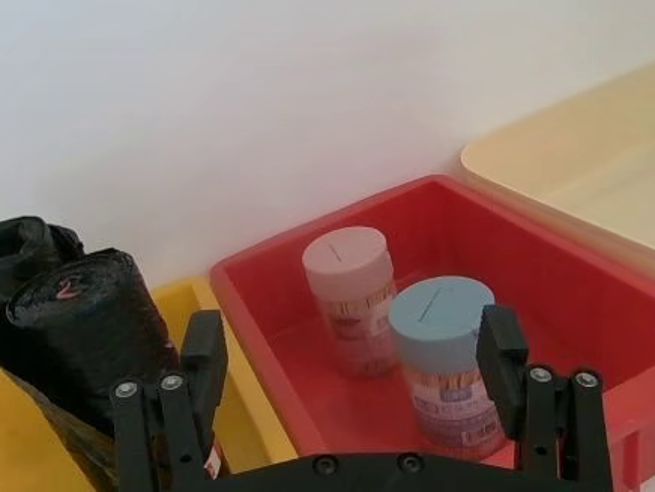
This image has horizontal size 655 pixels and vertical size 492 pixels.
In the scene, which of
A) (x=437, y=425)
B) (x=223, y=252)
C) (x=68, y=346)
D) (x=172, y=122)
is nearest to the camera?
(x=68, y=346)

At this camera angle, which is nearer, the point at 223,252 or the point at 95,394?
the point at 95,394

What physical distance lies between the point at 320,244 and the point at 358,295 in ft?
0.145

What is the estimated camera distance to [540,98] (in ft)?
1.615

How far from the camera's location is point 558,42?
47.9cm

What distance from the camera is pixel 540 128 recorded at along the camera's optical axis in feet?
1.635

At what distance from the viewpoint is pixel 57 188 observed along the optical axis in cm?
34.0

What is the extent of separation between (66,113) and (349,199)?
0.642ft

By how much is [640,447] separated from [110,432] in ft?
0.716

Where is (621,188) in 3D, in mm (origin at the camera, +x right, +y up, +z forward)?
(268, 52, 536)

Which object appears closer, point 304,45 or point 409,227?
point 304,45

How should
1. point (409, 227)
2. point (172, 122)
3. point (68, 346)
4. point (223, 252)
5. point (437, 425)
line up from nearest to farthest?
point (68, 346) < point (437, 425) < point (172, 122) < point (223, 252) < point (409, 227)

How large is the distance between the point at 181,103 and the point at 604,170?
38.9 cm

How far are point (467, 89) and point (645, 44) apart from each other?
190 millimetres

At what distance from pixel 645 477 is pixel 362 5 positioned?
0.323m

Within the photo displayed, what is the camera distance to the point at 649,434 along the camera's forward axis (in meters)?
0.251

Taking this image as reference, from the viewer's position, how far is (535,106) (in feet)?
1.618

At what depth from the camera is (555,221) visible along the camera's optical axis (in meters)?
0.357

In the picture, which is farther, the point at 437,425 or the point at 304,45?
the point at 304,45

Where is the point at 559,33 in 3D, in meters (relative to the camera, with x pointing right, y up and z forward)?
(0.186, 0.169, 0.477)

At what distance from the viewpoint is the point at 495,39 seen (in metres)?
0.453

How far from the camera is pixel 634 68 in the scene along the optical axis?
0.528 metres

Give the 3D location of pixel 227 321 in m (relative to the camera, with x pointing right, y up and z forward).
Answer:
(-0.059, -0.045, 0.349)
